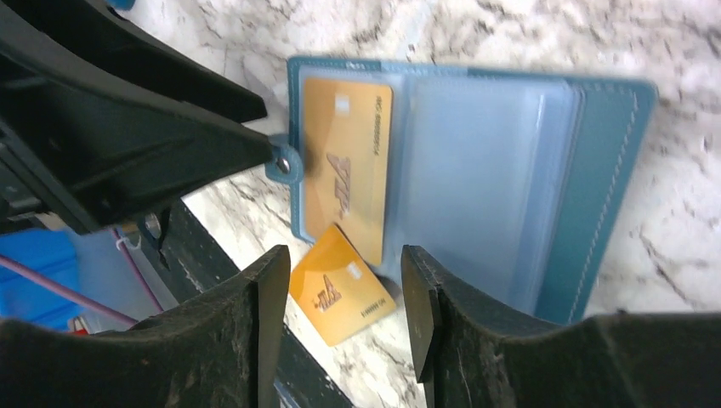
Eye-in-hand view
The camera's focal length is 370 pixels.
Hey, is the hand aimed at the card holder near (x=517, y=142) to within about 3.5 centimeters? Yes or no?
No.
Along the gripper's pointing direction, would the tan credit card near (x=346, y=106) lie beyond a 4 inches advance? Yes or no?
No.
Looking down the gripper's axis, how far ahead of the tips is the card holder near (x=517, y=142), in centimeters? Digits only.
1.0
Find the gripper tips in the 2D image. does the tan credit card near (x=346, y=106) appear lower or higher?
Higher.
